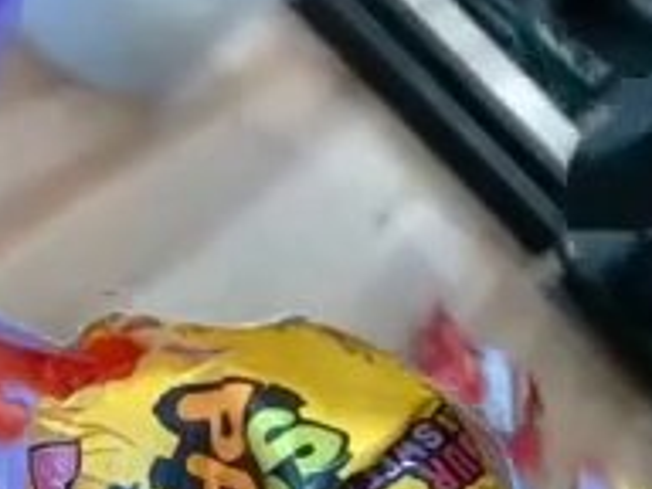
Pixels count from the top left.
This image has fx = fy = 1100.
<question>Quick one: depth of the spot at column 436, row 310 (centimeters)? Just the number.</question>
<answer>51.5</answer>
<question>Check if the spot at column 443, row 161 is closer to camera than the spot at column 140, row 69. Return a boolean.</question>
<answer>False</answer>
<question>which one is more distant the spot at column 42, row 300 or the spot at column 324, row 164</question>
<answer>spot at column 324, row 164</answer>
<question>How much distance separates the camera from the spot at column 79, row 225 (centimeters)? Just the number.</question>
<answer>40.6</answer>
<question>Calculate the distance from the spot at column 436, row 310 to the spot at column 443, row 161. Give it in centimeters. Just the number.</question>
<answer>13.5</answer>
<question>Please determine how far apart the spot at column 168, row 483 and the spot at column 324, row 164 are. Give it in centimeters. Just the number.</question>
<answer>43.5</answer>
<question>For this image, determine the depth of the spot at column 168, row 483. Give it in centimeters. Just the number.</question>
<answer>11.4</answer>
